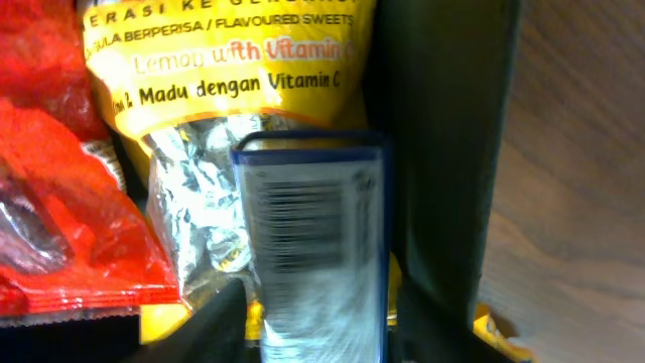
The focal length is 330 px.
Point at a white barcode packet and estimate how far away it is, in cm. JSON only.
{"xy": [314, 188], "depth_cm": 7.4}
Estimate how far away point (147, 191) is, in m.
0.12
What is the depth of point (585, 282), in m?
0.20
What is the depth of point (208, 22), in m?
0.09
